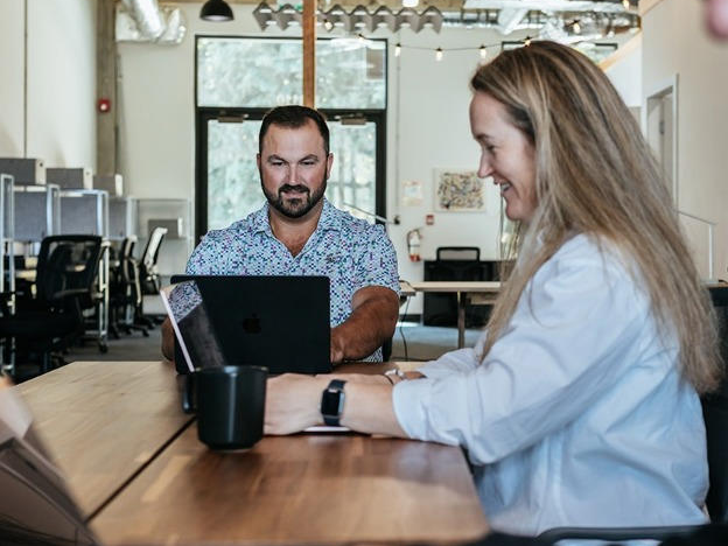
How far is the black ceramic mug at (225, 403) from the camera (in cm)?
164.1
